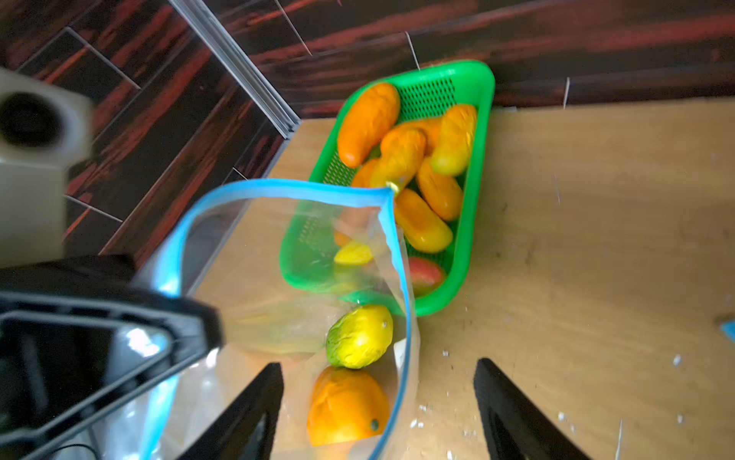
Give the horizontal offset in the image from the fingertips to the orange mango near (347,405). [inches] Number only. Count left as positive.
=> 1.0
How far does the orange mango near (347,405) lie from the point of view of this shot, in inches? Number only.
=> 9.6
